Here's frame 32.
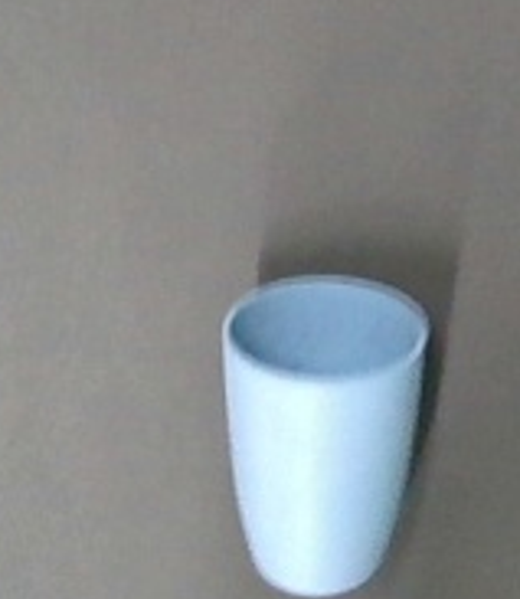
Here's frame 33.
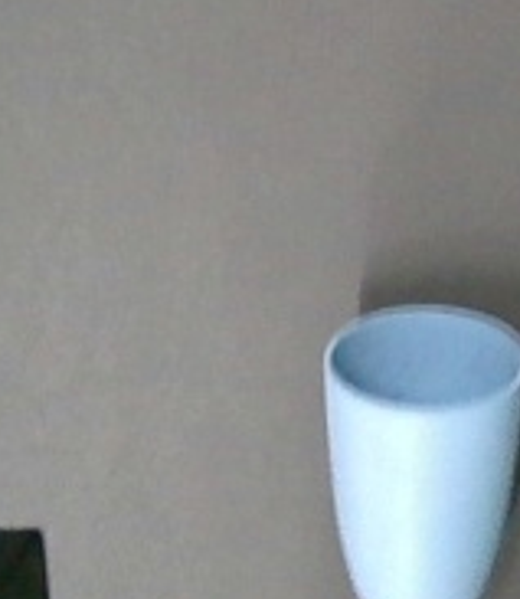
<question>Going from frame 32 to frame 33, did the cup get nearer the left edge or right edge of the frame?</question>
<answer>right edge</answer>
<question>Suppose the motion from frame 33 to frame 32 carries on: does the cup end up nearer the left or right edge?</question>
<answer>left</answer>
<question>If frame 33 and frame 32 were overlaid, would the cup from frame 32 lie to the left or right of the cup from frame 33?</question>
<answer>left</answer>
